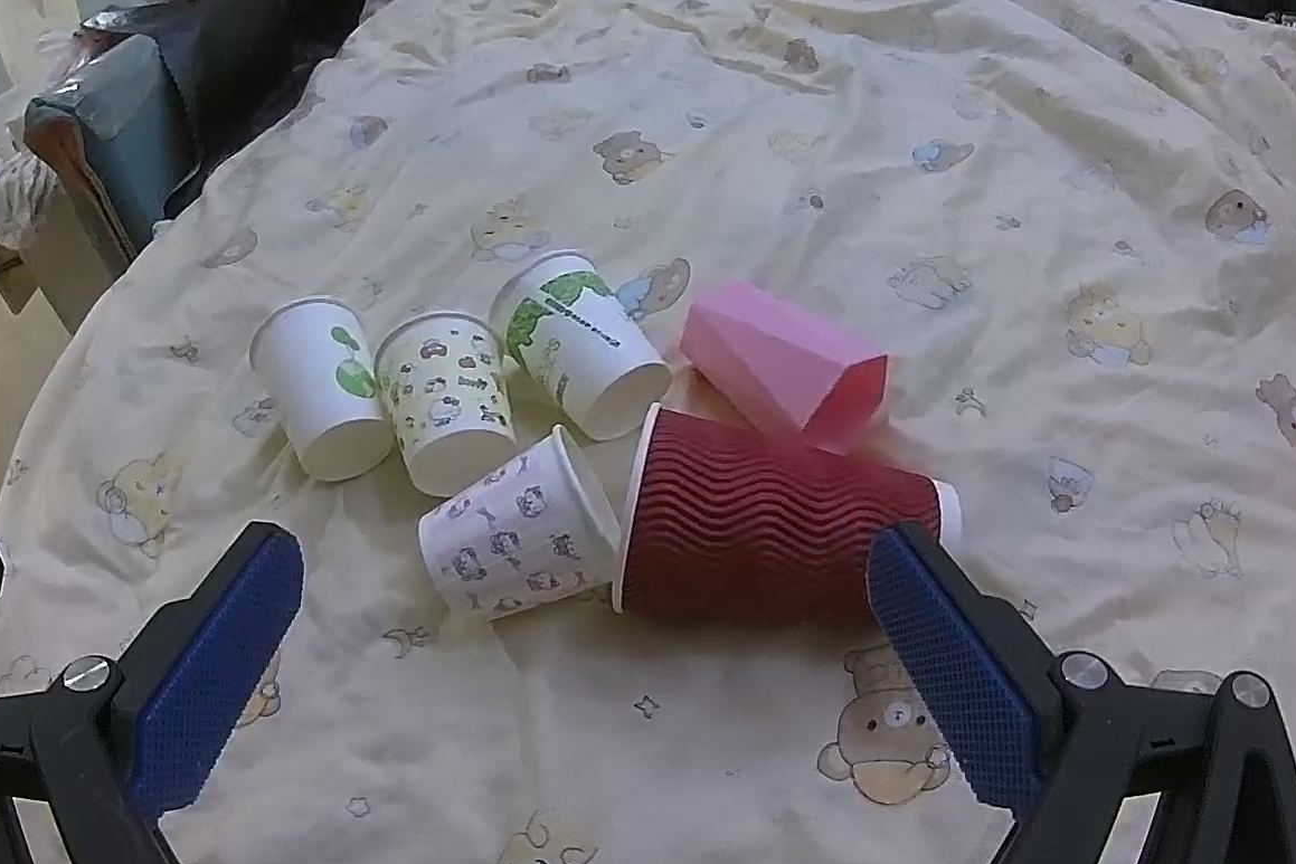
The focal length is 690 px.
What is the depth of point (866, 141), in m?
0.50
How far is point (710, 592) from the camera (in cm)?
24.0
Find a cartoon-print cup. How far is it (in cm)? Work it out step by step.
Pixel: (445, 400)
Edge pixels: (392, 420), (504, 382)
Apparent size = √((504 − 392)² + (420 − 382)²) = 118 px
Real size ≈ 5.7 cm
Depth = focal length × real size ÷ apparent size = 690 × 5.7 ÷ 118 = 33.3 cm
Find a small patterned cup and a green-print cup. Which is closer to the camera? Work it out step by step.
Small patterned cup: at (518, 540), depth ≈ 25.5 cm
Green-print cup: at (585, 344), depth ≈ 33.2 cm
Compare the depths: 25.5 < 33.2
Closer: small patterned cup
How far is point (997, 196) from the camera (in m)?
0.43
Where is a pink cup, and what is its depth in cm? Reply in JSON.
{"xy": [781, 372], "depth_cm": 30.8}
